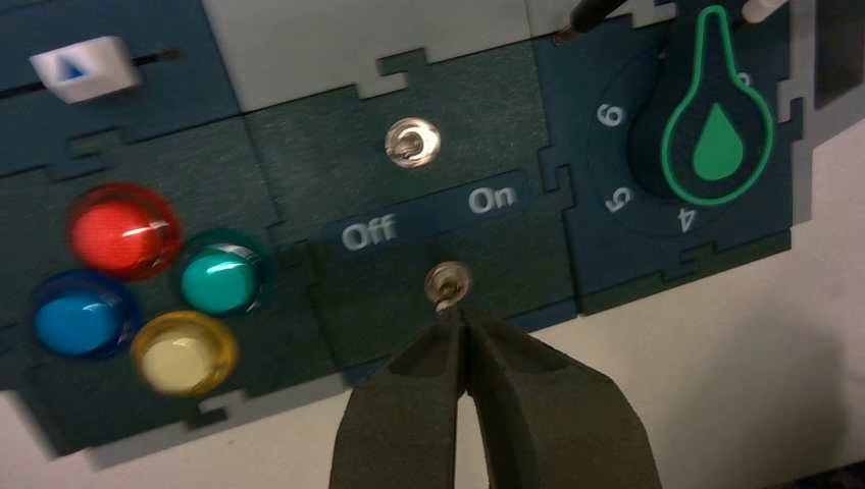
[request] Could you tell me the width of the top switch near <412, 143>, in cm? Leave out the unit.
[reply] 2
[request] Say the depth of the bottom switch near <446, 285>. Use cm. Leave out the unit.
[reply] 16
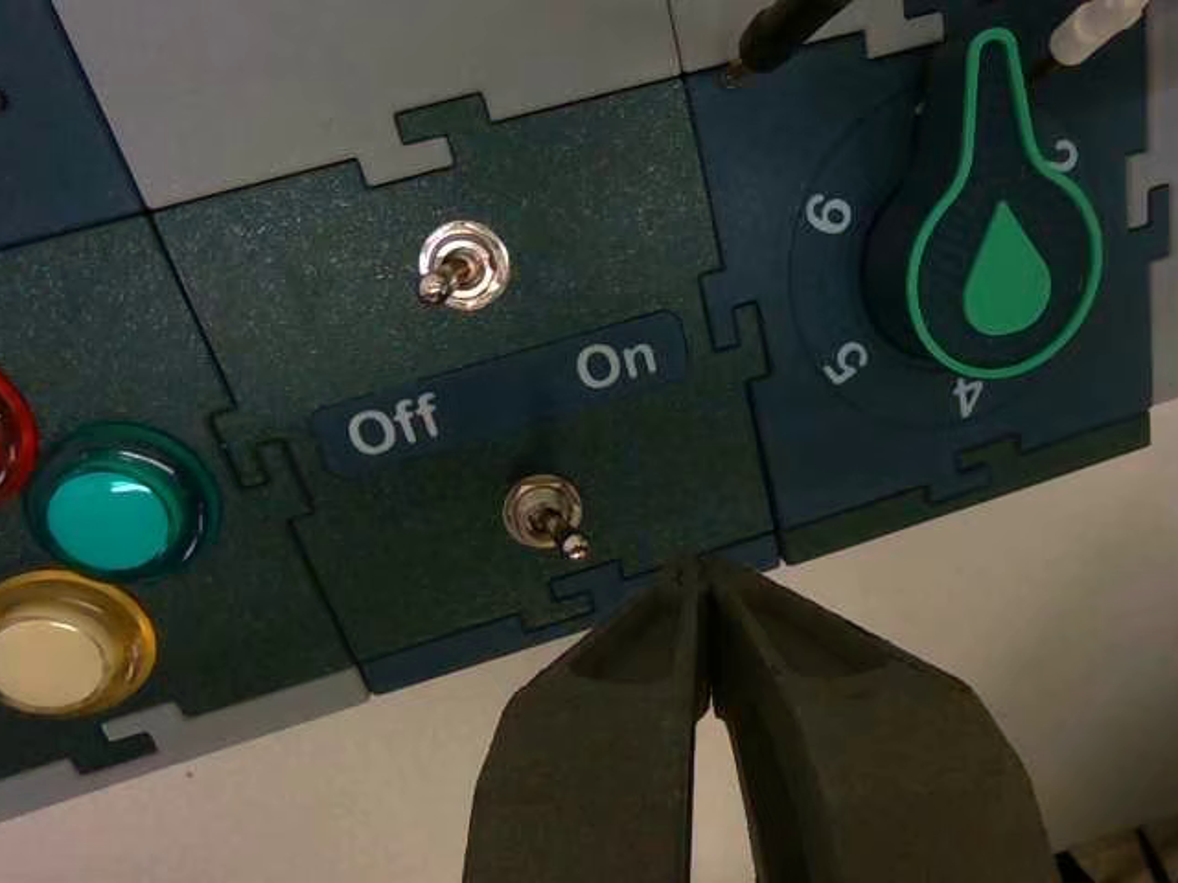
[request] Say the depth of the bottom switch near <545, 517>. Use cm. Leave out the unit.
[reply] 17
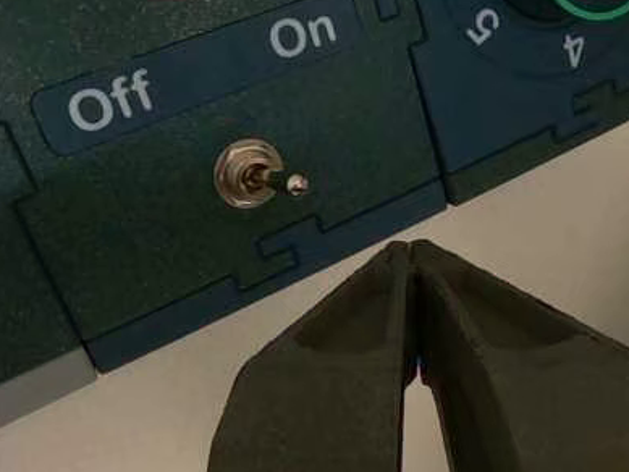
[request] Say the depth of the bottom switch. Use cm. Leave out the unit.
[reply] 17
